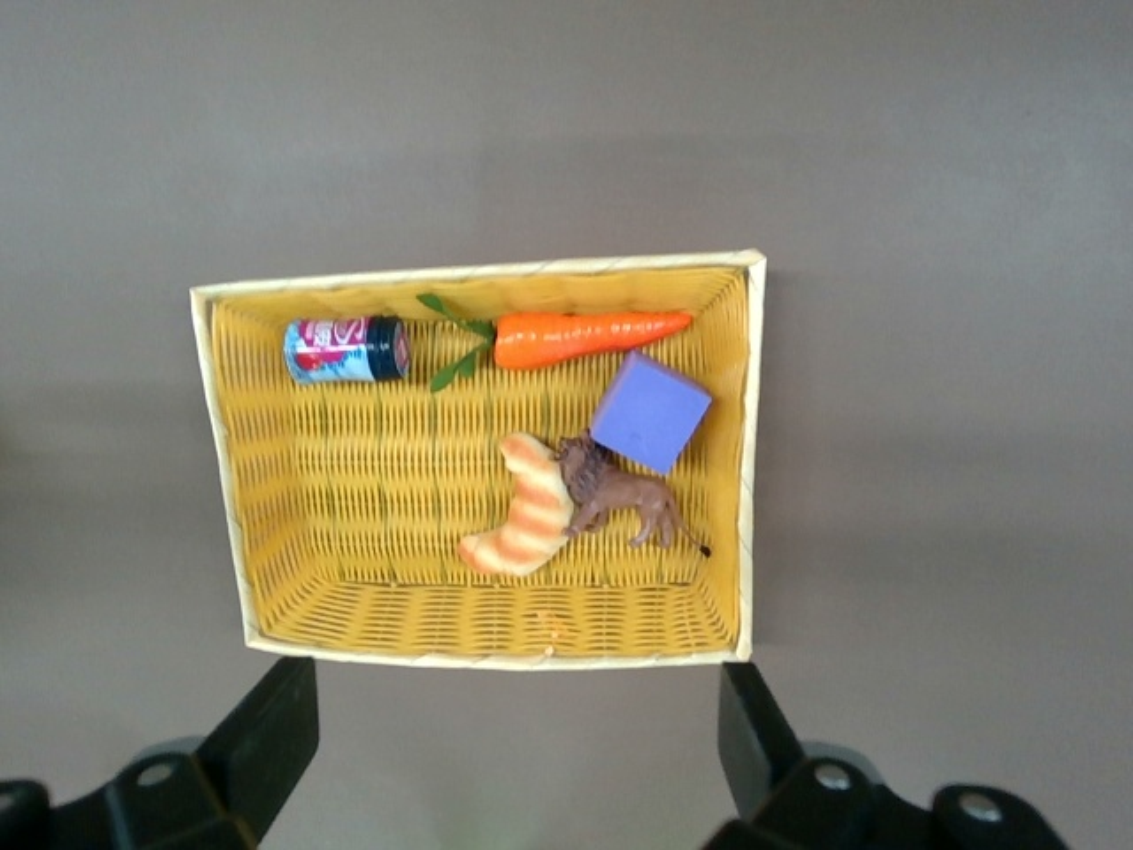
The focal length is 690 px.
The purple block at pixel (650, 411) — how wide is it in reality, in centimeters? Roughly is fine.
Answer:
6 centimeters
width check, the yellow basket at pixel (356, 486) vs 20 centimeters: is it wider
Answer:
Yes
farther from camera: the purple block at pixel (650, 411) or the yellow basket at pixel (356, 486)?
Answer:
The yellow basket
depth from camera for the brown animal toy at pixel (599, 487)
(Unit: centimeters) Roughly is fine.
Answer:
50 centimeters
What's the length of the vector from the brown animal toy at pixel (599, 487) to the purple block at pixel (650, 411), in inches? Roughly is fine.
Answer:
3 inches
